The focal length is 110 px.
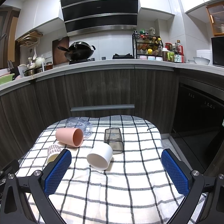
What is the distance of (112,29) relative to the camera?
44.07 inches

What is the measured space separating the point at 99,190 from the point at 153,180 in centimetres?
14.8

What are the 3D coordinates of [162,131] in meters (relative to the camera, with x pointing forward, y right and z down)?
(1.032, 0.520, 0.192)

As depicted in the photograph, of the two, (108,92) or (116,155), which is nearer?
(116,155)

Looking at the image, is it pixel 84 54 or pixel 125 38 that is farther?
pixel 125 38

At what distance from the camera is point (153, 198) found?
18.5cm

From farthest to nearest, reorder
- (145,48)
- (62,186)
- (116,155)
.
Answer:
1. (145,48)
2. (116,155)
3. (62,186)

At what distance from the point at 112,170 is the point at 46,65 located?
57.96 inches

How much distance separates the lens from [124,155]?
0.342 meters

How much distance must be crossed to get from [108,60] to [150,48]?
688 mm

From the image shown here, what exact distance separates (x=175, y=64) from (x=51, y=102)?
3.881ft

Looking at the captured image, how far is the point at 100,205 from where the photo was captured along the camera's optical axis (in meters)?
0.183

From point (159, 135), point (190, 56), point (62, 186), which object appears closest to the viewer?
point (62, 186)

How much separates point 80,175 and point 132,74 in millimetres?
788

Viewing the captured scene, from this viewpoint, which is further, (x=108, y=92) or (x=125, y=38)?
(x=125, y=38)

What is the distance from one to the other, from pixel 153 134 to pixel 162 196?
28.3 cm

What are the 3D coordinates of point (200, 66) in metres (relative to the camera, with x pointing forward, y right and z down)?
(0.449, 0.531, -0.292)

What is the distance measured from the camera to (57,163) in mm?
77

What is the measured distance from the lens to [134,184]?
235 mm

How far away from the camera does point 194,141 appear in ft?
1.986

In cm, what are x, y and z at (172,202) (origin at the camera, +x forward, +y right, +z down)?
(15.8, 14.2, 21.3)

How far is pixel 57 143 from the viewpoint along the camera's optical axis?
41.1 centimetres

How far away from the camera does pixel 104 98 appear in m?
0.920
